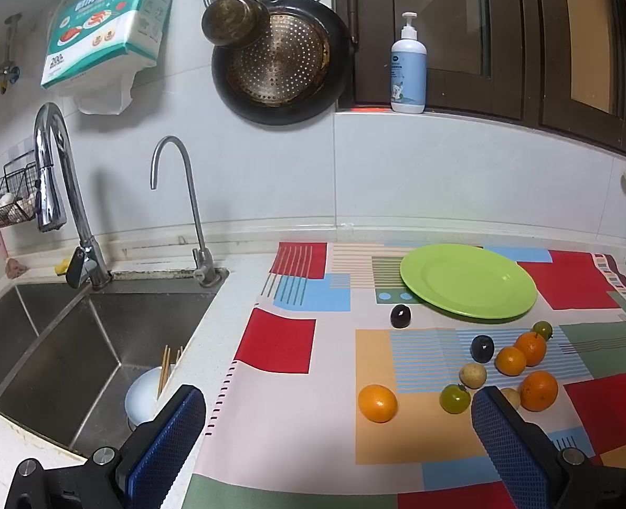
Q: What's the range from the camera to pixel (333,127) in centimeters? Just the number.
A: 50.2
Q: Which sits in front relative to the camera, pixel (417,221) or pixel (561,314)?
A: pixel (561,314)
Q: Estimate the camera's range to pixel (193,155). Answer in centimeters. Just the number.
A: 54.2
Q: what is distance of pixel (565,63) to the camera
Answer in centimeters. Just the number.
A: 42.0
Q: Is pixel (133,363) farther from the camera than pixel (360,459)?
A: Yes.
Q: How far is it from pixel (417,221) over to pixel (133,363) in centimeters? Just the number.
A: 66.5
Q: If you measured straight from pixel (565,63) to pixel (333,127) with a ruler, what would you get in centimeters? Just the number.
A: 51.5
